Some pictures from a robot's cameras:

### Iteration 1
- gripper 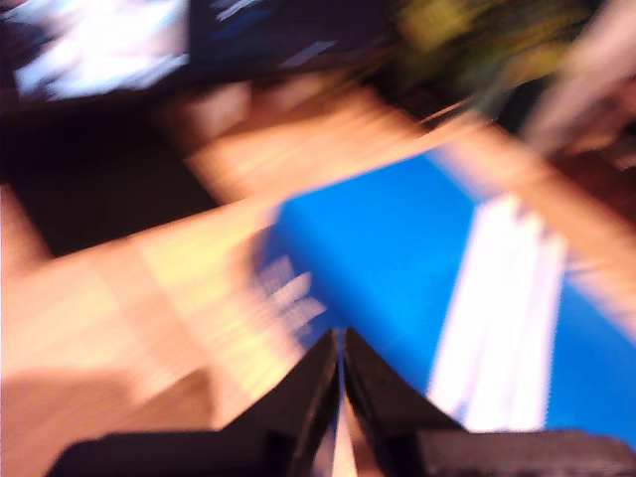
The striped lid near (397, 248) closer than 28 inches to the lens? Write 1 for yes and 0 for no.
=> 1

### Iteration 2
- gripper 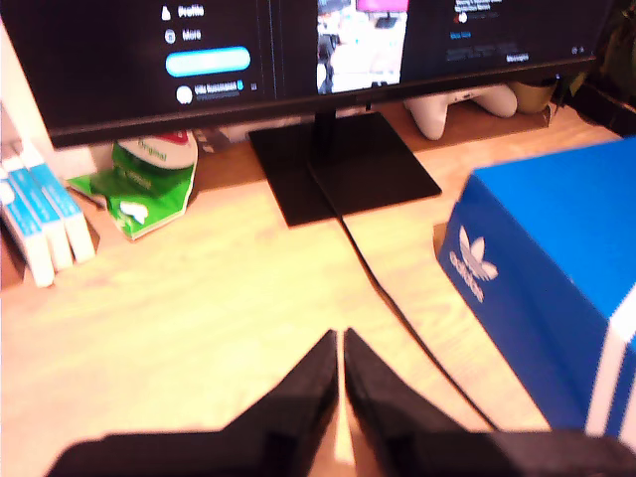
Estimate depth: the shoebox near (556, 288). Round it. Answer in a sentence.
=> It's about 12 inches away.
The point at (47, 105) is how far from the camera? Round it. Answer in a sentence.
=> The depth is 13 inches.
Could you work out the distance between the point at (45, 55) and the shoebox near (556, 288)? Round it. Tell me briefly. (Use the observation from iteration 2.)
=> Close to 15 inches.
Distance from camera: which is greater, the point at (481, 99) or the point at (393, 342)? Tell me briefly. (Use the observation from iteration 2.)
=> Looks like the point at (481, 99).
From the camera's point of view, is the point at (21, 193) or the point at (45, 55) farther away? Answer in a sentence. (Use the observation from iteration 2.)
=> The point at (21, 193) is farther.
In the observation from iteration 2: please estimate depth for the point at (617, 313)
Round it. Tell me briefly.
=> Roughly 11 inches from the viewpoint.
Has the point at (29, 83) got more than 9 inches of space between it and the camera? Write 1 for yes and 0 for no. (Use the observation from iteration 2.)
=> 1
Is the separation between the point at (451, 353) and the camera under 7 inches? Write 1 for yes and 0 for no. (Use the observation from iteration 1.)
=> 0
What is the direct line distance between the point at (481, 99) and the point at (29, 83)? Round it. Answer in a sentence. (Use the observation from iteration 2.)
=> The distance is about 21 inches.
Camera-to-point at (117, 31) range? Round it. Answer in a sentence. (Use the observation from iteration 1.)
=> It's about 11 inches away.
